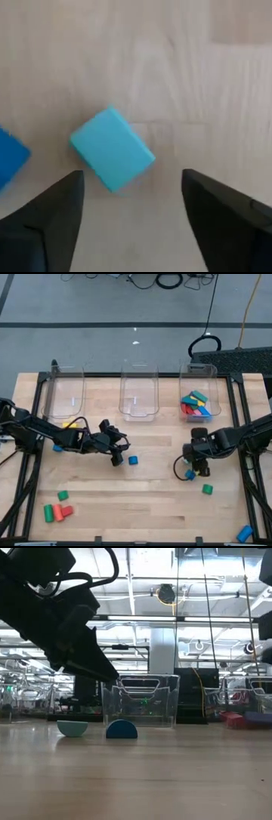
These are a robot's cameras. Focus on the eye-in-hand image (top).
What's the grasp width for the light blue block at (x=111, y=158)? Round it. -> 4 cm
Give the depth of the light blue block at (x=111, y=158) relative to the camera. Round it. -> 13 cm
